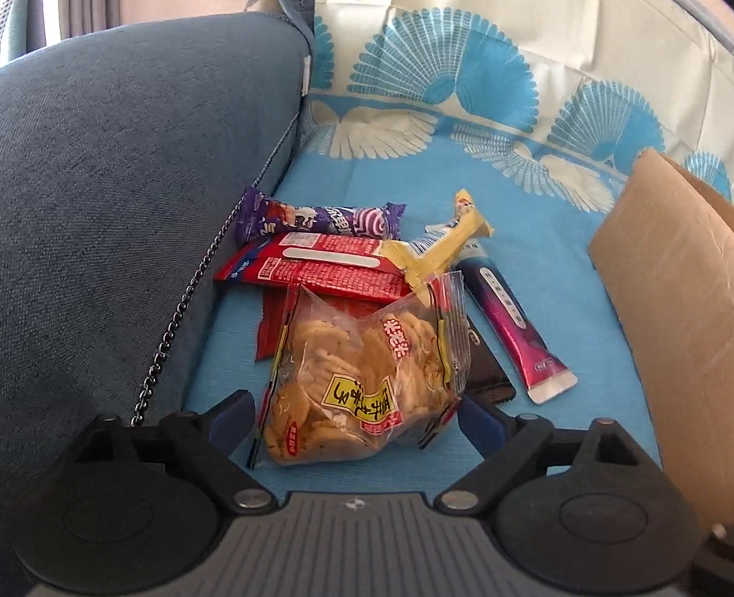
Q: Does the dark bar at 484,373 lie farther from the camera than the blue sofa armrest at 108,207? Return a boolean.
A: true
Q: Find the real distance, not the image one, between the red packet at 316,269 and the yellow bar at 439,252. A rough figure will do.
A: 0.07m
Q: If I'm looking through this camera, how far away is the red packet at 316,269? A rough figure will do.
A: 0.20m
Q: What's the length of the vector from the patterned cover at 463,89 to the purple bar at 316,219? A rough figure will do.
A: 0.33m
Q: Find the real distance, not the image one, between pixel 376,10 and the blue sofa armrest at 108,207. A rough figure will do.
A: 0.43m
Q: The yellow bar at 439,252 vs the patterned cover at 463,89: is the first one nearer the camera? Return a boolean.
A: true
